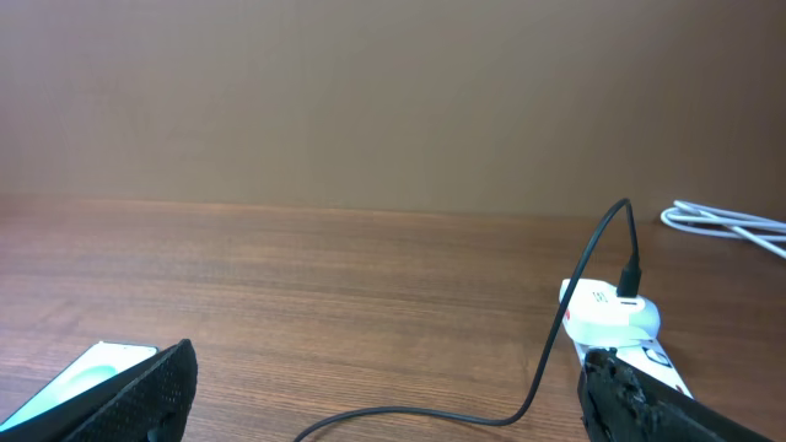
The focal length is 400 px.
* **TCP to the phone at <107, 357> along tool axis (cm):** 19.8
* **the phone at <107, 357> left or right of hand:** left
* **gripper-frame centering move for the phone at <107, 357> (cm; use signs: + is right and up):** (-25.5, -18.9)
